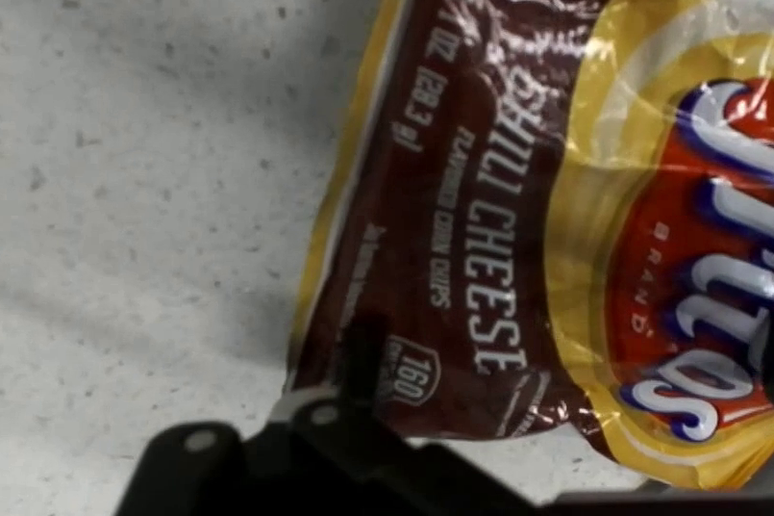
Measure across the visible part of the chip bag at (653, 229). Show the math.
True size ≈ 9.7 cm
Endpoints: (580, 429), (736, 7)
Apparent size = √((736 − 580)² + (429 − 7)²) = 450 px
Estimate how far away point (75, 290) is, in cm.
17.6
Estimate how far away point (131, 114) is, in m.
0.151
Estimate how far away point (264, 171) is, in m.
0.159
